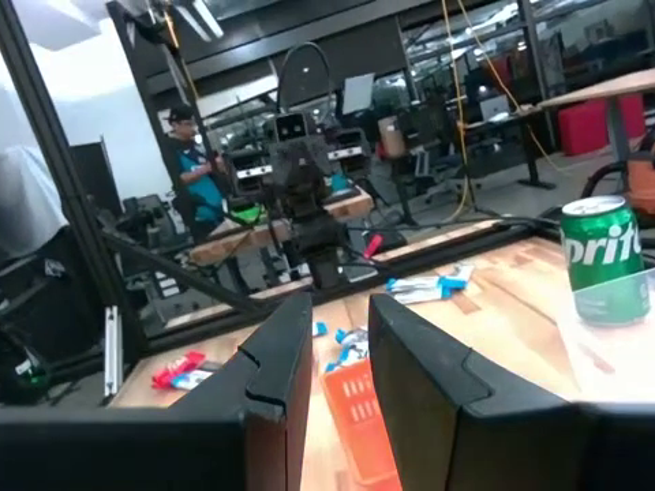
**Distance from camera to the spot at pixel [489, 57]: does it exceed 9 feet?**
Yes.

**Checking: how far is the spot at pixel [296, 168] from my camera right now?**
1.8 feet.

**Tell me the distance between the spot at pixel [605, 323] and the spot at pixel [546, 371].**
0.2 feet.

